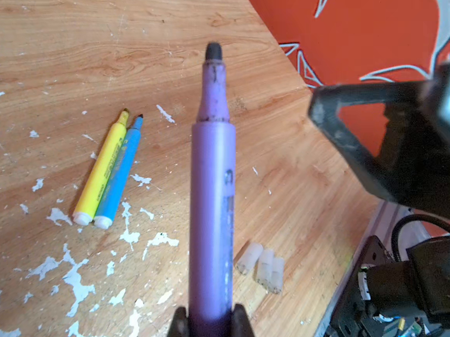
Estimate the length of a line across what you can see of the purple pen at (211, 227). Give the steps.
Real span ≈ 1.4 cm
Edges: (190, 227), (233, 228)
Span in the image = sqrt((233 - 190)^2 + (228 - 227)^2) = 43 px
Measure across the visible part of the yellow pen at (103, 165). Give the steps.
Real span ≈ 12.0 cm
Edges: (79, 224), (127, 109)
Span in the image = sqrt((127 - 79)^2 + (224 - 109)^2) = 125 px
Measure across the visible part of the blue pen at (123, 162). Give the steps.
Real span ≈ 12.0 cm
Edges: (100, 228), (141, 115)
Span in the image = sqrt((141 - 100)^2 + (228 - 115)^2) = 120 px
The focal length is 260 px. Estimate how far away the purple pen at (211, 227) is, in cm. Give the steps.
Depth = focal length * real span / span in the image = 260 * 1.4 / 43 = 8.5 cm
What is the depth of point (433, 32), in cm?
47.0
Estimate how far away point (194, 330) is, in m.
0.081
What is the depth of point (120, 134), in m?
0.259
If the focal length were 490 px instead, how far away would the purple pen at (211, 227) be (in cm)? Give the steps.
Depth = focal length * real span / span in the image = 490 * 1.4 / 43 = 16.0 cm
